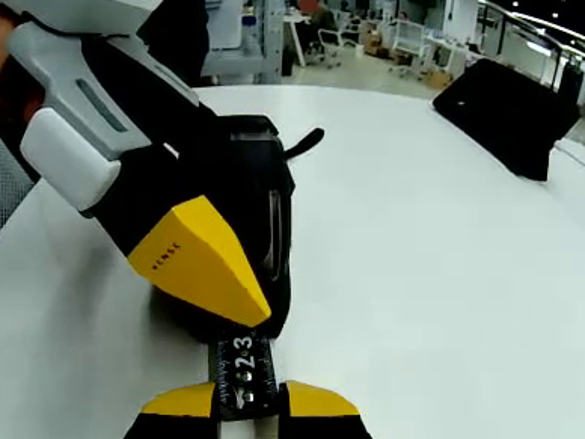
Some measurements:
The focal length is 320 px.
Which object, the printed blade at pixel (245, 370) or the spot at pixel (338, 127), has more distance to the camera? Reply in plain English. The spot at pixel (338, 127), I'd say.
Please compare the spot at pixel (0, 230) and the tape measure at pixel (270, 204) and say which is nearer to the camera. Reply in plain English. Pretty sure it's the tape measure at pixel (270, 204).
What is the true 3D distance from the tape measure at pixel (270, 204) to the spot at pixel (389, 67)? I need it in inches. No need to be exact. Reply in plain English. I get 181 inches.
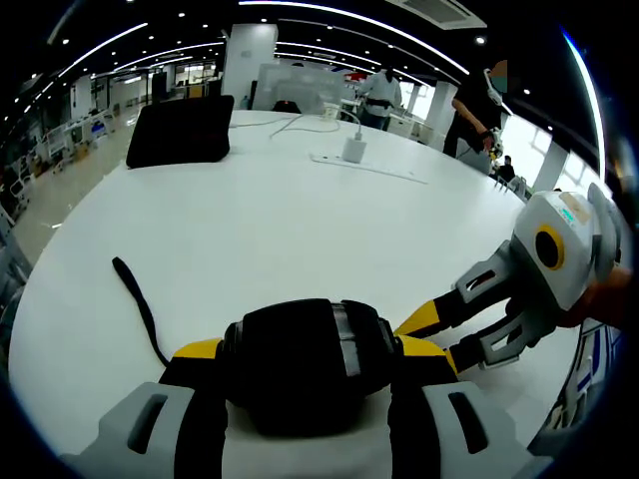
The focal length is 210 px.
Which object, the spot at pixel (292, 161) or the case at pixel (306, 359), has more distance to the camera? Reply in plain English. The spot at pixel (292, 161), I'd say.
Please compare the spot at pixel (447, 114) and the spot at pixel (150, 320) and say which is nearer to the camera. Reply in plain English. Pretty sure it's the spot at pixel (150, 320).
What is the true 3D distance from the spot at pixel (150, 320) to the case at pixel (306, 359)? I need it in inches. No need to be exact. Reply in plain English. I get 6 inches.
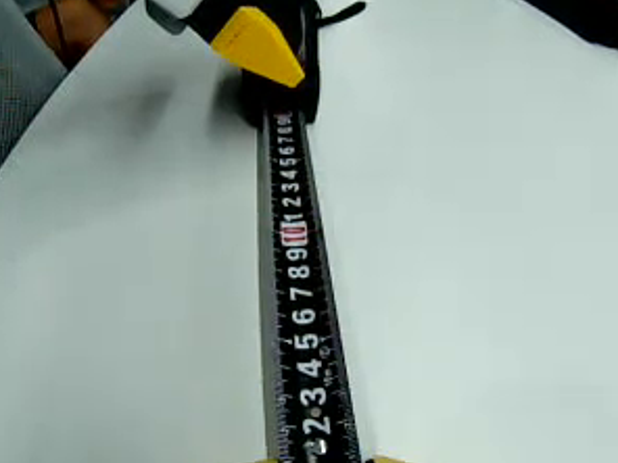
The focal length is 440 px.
Which object, the blade at pixel (297, 307) or the case at pixel (307, 96), has more distance to the camera? Reply in plain English. The case, I'd say.
Please compare the spot at pixel (412, 328) and the spot at pixel (345, 51) and say which is nearer to the camera. Reply in plain English. Pretty sure it's the spot at pixel (412, 328).
What is the true 3D distance from the case at pixel (307, 96) to the blade at pixel (297, 307)? I need it in inches. No need to be exact. Reply in plain English. I get 5 inches.
